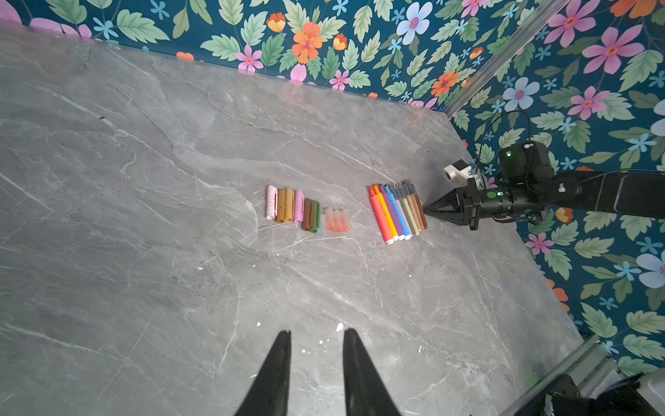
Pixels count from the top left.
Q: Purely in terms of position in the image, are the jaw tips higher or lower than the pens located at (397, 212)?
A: lower
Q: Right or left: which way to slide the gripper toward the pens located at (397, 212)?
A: right
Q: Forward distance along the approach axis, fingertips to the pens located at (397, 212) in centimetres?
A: 37.3
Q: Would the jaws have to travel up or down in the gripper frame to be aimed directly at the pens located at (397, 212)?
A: down
